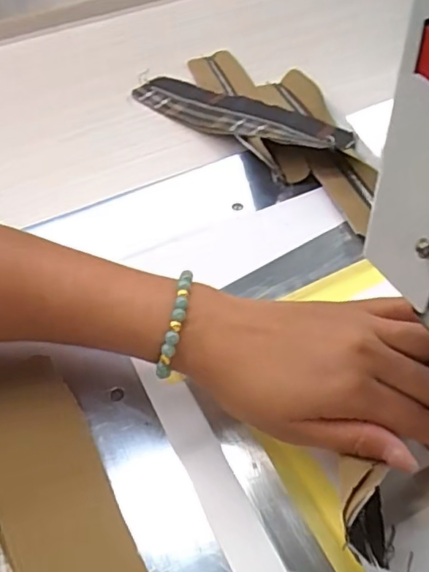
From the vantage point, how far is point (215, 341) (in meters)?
0.30

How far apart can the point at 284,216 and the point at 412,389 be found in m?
0.21

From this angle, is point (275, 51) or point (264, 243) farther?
point (275, 51)

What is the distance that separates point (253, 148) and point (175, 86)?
6.55 inches

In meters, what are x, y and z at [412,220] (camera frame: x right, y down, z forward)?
(0.077, -0.026, 0.218)

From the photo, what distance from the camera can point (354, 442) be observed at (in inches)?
11.19

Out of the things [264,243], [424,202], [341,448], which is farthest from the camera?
[264,243]

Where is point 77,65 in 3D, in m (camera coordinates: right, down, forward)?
(-0.167, -0.269, 0.679)

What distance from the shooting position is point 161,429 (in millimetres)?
347

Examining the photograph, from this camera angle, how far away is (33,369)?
372 millimetres

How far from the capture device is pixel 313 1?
728 mm

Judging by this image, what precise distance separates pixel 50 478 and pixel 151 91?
1.396ft

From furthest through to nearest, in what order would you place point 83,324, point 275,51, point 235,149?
point 275,51, point 235,149, point 83,324

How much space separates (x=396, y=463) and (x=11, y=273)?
22.6cm

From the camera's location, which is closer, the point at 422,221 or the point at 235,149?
the point at 422,221

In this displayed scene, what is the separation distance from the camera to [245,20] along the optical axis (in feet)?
2.47

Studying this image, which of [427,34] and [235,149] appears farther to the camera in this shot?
[235,149]

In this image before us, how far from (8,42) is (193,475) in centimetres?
60.7

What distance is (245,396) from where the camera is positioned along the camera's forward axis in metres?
0.29

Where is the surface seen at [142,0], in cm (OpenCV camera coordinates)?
(-9.6, -38.1, 73.9)

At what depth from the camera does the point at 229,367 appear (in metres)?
0.30

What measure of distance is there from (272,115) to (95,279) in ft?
0.92

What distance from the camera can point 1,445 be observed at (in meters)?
0.33
